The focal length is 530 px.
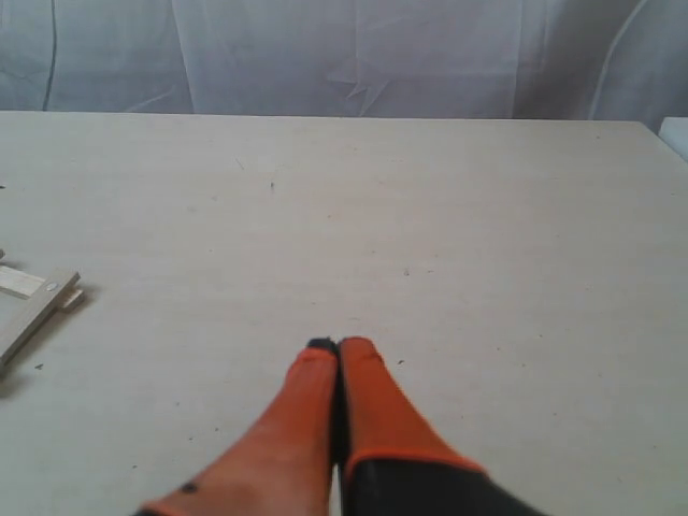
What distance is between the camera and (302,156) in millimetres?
567

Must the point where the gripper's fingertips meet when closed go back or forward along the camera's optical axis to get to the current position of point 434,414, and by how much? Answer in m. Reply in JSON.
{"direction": "forward", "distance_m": 0.188}

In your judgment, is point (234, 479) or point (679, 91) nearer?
point (234, 479)

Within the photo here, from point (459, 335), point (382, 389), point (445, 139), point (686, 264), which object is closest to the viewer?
point (382, 389)

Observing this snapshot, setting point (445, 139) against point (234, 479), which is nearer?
point (234, 479)

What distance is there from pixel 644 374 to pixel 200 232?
344mm

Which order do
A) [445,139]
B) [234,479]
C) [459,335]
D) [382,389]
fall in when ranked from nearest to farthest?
1. [234,479]
2. [382,389]
3. [459,335]
4. [445,139]

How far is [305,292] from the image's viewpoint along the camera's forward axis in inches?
15.43

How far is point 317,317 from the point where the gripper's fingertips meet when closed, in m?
0.25

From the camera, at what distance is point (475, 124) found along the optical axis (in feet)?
2.09

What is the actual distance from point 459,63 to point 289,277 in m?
0.44

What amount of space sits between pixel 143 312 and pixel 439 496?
349mm

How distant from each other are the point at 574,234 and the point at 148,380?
35.3 centimetres

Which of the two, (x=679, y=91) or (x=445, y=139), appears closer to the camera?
(x=445, y=139)

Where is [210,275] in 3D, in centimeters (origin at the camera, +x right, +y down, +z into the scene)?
(-10.2, 3.1, 40.7)

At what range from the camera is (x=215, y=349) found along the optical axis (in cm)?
34.7

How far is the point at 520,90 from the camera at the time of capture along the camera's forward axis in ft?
2.35

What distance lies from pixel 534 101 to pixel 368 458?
28.90 inches

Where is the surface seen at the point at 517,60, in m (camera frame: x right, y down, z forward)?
(0.228, -0.227, 0.695)

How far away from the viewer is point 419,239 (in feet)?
1.47

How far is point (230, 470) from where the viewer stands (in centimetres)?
6.8

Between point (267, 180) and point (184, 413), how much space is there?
27.0 cm

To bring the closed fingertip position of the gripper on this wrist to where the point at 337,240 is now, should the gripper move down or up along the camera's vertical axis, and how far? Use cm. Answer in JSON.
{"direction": "up", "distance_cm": 2.8}

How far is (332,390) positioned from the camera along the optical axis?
0.09m

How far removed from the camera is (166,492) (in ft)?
0.89

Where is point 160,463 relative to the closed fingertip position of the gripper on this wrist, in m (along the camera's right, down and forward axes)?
(-0.096, 0.089, 0.163)

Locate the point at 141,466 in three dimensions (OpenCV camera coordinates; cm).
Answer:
(-10.6, 12.2, 28.2)
